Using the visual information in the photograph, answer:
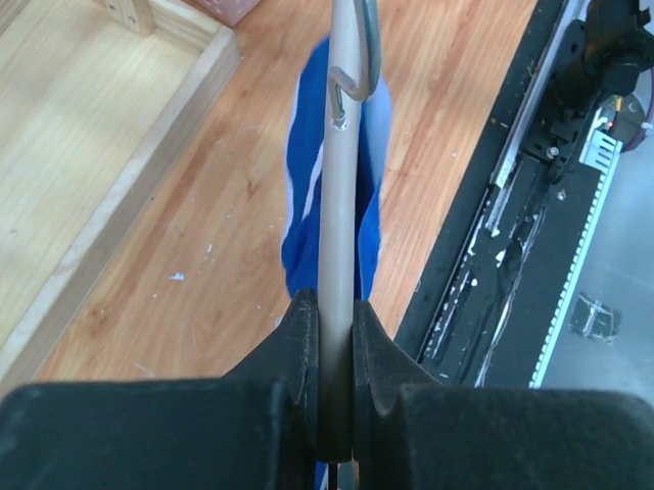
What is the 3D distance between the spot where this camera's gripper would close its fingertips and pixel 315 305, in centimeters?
2.3

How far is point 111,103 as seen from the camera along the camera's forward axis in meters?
0.467

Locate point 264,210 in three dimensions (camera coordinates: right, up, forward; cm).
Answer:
(-6.5, 3.6, 46.6)

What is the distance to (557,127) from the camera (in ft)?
1.676

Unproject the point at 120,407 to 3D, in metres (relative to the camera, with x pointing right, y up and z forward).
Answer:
(-0.016, -0.013, 0.034)

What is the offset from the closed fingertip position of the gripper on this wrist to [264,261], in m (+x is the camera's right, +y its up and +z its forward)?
(-0.069, 0.003, 0.307)

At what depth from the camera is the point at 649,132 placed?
20.68 inches

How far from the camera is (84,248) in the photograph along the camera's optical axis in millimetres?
392

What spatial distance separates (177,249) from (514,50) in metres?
0.461

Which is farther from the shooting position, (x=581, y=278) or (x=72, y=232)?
(x=581, y=278)

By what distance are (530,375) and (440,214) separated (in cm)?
19.5

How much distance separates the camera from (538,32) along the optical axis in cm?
54.3

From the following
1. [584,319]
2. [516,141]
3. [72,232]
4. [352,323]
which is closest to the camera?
[352,323]

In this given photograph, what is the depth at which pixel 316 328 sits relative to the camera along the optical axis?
11.3 centimetres

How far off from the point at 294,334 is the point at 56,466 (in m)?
0.075

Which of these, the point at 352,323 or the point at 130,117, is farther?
the point at 130,117

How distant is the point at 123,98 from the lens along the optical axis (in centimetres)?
46.9

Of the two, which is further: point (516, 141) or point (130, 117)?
point (516, 141)

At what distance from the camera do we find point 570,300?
0.476 m

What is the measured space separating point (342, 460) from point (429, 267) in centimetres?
38.7

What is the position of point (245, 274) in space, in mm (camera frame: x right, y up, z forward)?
(-82, -30, 452)

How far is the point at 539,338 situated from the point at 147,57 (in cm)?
51.8

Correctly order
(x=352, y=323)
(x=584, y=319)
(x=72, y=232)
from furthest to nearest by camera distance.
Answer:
1. (x=584, y=319)
2. (x=72, y=232)
3. (x=352, y=323)

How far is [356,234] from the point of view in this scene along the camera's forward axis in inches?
6.45

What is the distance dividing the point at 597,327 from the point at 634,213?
14.6cm

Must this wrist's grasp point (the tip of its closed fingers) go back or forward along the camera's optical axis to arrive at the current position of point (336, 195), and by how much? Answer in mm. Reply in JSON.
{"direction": "back", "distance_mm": 23}

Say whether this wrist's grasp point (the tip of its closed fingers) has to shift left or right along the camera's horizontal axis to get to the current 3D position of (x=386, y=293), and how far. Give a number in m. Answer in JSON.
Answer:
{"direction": "right", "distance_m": 0.058}
